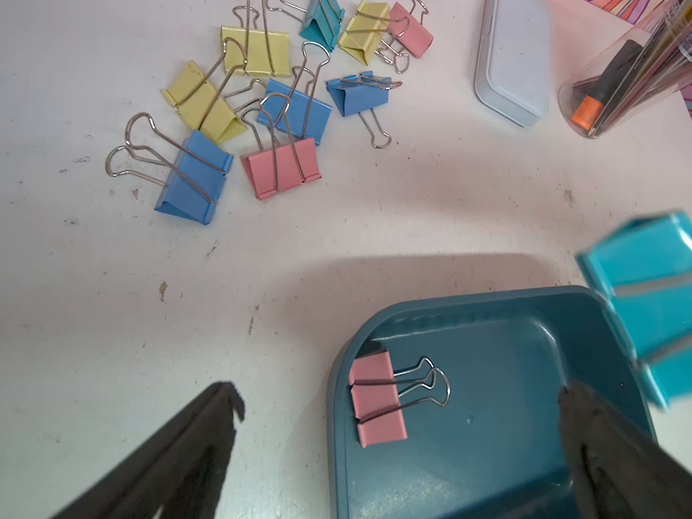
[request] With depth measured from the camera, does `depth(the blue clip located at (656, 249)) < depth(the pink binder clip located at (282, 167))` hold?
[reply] yes
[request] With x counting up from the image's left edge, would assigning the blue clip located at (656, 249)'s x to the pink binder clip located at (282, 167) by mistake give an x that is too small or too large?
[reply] too large
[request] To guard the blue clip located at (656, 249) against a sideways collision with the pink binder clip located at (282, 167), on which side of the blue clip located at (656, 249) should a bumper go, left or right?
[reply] left
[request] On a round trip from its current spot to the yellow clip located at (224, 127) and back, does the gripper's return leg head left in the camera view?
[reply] no
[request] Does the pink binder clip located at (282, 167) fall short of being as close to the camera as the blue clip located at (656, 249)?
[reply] yes
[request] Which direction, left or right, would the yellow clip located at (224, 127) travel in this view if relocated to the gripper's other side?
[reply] right
